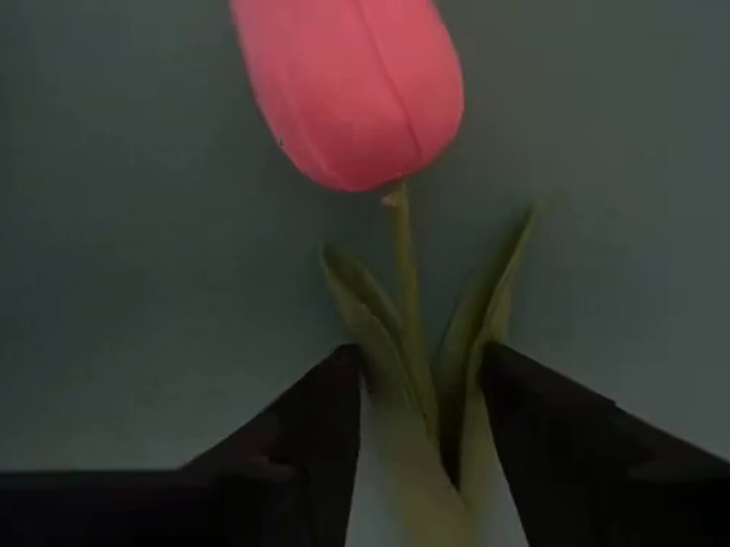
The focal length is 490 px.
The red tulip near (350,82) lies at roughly 70mm from the camera.
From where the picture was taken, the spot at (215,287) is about 112mm away.
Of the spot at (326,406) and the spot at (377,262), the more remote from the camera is the spot at (377,262).
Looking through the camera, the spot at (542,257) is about 109mm away.
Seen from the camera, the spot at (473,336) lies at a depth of 103mm.
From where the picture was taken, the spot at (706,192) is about 105mm away.
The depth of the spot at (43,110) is 101mm.
